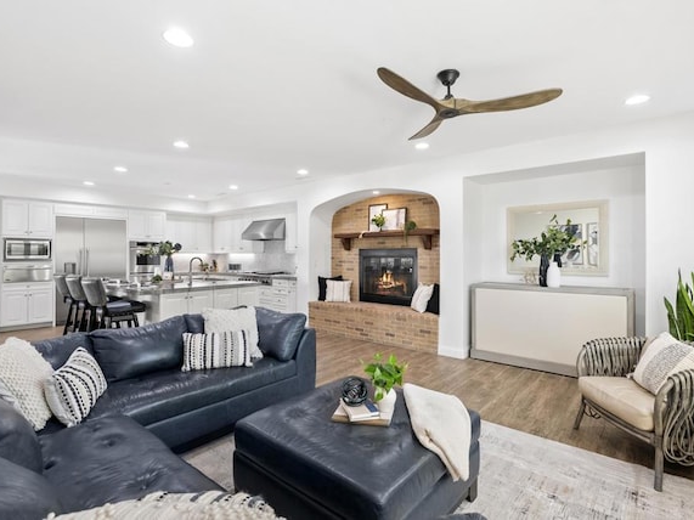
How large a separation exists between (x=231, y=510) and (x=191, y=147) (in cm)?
431

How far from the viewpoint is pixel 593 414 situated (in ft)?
8.93

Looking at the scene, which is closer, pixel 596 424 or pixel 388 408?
pixel 388 408

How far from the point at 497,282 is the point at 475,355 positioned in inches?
39.8

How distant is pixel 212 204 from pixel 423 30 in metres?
7.57

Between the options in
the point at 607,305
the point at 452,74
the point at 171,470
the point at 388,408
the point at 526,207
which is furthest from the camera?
the point at 526,207

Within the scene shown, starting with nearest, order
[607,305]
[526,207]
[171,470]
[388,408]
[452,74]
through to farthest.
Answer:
[171,470] < [388,408] < [452,74] < [607,305] < [526,207]

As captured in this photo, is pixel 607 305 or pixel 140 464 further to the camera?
pixel 607 305

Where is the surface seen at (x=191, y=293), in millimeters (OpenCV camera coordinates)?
(-2076, 446, 5102)

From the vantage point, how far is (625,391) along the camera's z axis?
2.38 meters

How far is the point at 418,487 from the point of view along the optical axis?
5.17 feet

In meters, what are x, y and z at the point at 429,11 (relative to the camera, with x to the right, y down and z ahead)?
(0.43, -1.29, 1.96)

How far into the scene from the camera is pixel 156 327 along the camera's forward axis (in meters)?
2.95

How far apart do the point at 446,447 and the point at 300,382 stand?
65.8 inches

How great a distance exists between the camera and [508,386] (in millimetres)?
3719

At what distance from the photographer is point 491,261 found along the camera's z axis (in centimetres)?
510

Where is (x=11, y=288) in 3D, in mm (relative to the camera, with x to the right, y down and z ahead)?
(-5610, 477, 6444)

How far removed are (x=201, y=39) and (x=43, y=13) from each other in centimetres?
76

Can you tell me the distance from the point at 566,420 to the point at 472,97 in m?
2.66

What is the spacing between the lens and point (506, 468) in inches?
91.0

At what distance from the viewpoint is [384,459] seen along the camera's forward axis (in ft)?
5.30

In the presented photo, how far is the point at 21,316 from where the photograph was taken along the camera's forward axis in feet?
21.5

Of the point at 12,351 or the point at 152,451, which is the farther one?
the point at 12,351
